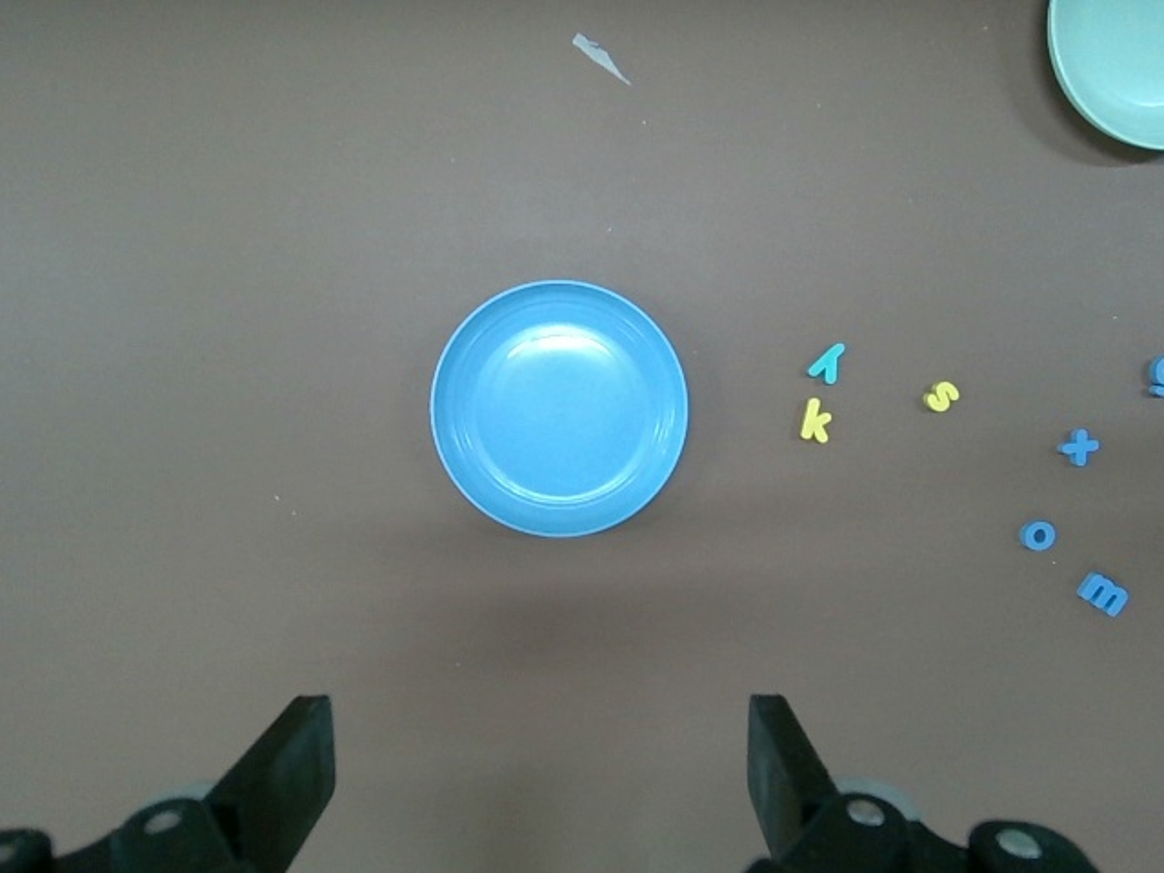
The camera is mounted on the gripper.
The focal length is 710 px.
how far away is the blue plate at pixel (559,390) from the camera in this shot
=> 55.7 cm
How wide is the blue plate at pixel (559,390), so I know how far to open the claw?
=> 19.5 cm
